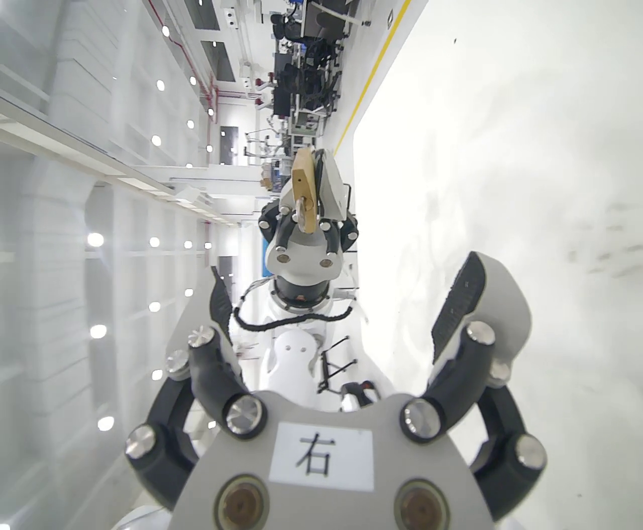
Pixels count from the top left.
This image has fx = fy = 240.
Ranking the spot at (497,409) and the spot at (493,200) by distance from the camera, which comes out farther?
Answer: the spot at (493,200)
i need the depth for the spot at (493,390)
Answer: 84 millimetres
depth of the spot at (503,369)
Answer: 81 millimetres
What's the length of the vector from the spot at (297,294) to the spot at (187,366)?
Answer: 204 millimetres
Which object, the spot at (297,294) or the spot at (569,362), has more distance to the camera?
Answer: the spot at (297,294)
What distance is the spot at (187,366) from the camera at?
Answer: 85 millimetres
